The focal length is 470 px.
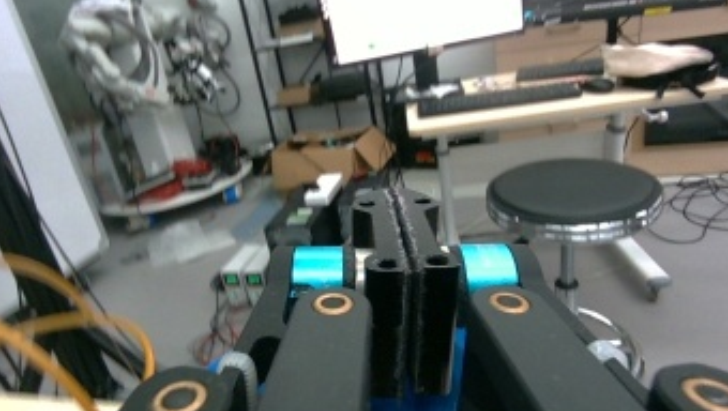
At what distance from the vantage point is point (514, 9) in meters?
1.426

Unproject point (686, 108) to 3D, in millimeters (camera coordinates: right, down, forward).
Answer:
(1441, -436, 2145)

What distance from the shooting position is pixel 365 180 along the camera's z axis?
1829 millimetres

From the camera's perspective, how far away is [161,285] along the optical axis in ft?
6.707

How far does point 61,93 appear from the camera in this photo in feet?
8.431

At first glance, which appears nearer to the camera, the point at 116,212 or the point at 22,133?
the point at 22,133

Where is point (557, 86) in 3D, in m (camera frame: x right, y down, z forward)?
(0.547, -0.337, 1.346)

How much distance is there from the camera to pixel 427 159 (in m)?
2.845

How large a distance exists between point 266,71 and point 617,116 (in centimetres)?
234.6

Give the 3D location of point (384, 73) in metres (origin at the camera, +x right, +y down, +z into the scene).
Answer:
(0.128, -0.857, 3.050)

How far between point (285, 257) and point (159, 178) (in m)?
2.957

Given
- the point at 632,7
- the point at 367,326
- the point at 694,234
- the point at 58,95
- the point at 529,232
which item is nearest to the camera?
the point at 367,326

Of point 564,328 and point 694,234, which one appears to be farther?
point 694,234

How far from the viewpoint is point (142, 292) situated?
6.613 ft

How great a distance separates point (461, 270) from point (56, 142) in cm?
233.8

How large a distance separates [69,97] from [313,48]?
1526mm

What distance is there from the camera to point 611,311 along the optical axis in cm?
142.6

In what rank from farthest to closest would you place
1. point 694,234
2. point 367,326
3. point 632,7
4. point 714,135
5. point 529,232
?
point 714,135, point 694,234, point 632,7, point 529,232, point 367,326

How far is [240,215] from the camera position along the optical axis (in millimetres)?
2670

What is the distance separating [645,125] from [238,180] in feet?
7.350

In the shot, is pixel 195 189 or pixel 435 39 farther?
pixel 195 189

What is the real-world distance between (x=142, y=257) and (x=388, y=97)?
1645 mm

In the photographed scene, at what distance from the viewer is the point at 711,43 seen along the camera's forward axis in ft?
6.606
